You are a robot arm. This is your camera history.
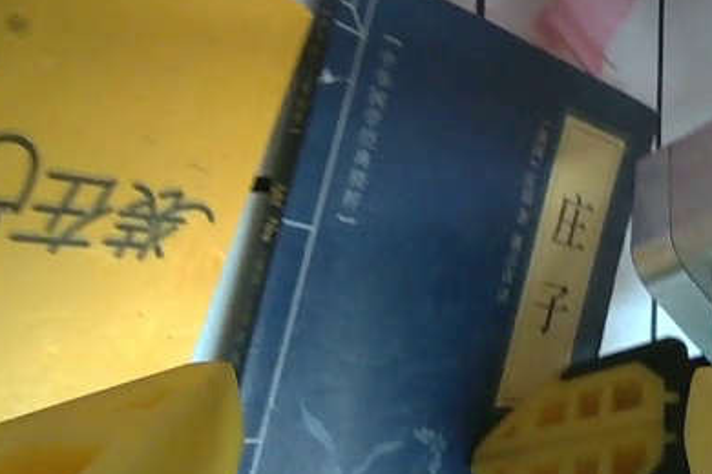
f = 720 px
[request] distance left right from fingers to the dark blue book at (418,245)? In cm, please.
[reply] 1.1 cm to the left
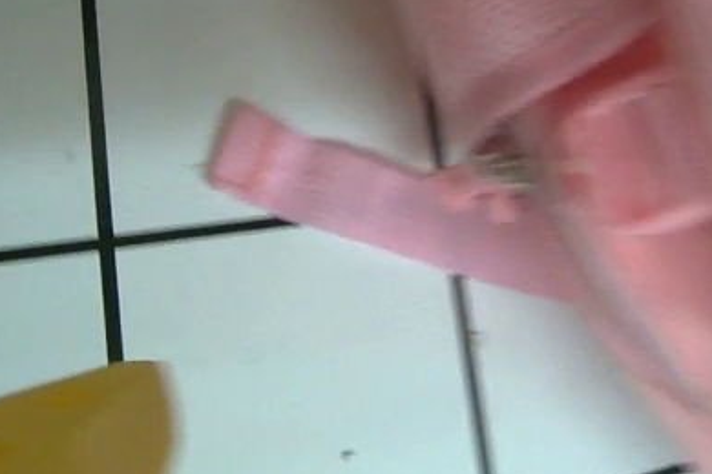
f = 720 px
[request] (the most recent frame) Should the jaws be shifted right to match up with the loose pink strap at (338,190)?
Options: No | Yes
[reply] No
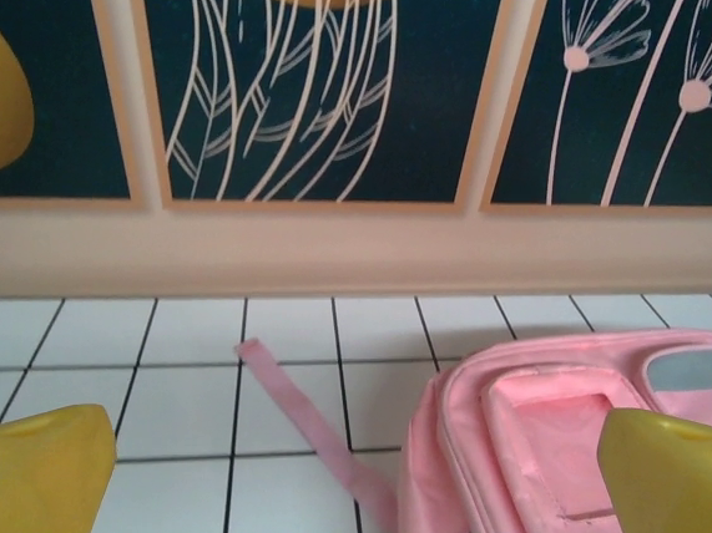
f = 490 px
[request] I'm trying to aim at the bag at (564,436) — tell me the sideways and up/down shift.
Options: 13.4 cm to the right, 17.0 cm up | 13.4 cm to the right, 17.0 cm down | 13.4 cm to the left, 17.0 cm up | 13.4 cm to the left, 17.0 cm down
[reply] 13.4 cm to the right, 17.0 cm down
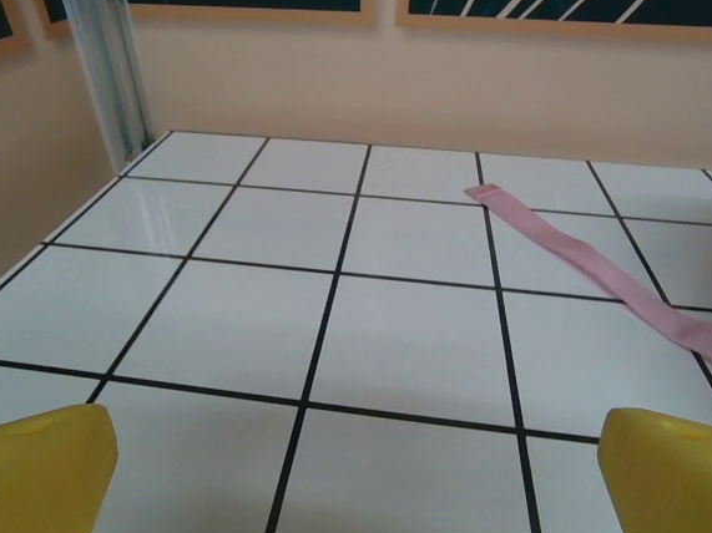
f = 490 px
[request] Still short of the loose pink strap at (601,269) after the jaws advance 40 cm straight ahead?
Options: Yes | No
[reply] No
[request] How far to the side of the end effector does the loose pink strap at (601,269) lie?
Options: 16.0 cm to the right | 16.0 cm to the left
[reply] 16.0 cm to the right
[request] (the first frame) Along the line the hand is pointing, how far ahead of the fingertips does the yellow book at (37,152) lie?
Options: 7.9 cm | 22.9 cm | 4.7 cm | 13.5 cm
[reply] 4.7 cm
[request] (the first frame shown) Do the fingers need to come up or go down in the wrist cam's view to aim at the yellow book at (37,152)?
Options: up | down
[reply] up
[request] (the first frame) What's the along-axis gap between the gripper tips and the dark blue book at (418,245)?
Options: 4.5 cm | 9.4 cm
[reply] 9.4 cm
